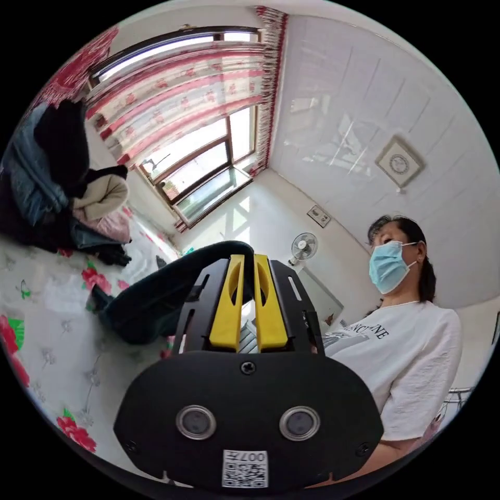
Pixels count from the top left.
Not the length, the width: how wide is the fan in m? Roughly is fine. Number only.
0.4

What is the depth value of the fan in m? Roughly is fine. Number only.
2.2

